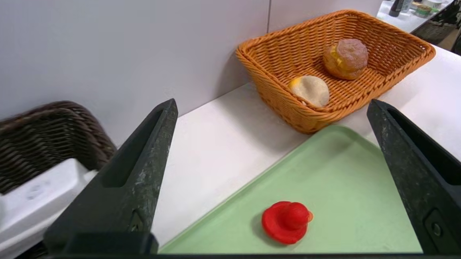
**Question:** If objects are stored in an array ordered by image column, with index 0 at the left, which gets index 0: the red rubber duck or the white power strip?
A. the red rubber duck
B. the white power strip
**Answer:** B. the white power strip

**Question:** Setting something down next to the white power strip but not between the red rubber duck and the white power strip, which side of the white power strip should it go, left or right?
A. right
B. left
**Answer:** B. left

